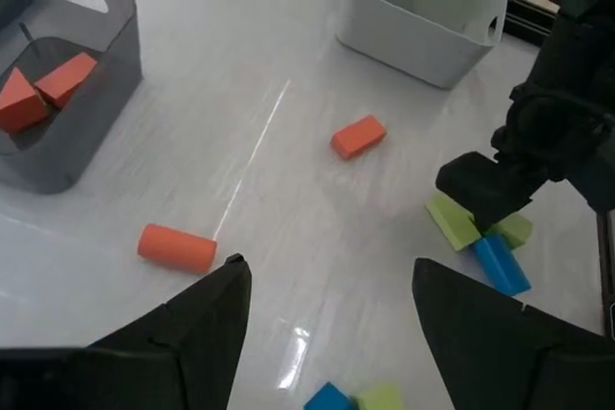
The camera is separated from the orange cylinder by 306 mm.
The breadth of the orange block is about 35 mm.
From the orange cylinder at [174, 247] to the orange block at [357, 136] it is 226 mm.
